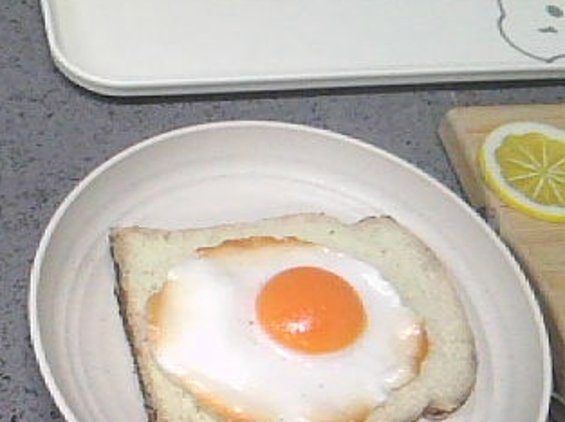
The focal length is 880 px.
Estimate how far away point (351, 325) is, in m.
0.331
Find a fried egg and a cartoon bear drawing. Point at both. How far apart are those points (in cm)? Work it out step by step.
Fried egg: at (287, 336), depth ≈ 32.6 cm
Cartoon bear drawing: at (553, 26), depth ≈ 48.7 cm
Gap across the image ≈ 23.9 cm
Depth gap = 48.7 - 32.6 = 16.1 cm
Total distance = sqrt(gap across the image^2 + depth gap^2) = sqrt(23.9^2 + 16.1^2) = 28.8 cm
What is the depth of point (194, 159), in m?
0.384
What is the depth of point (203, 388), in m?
0.314
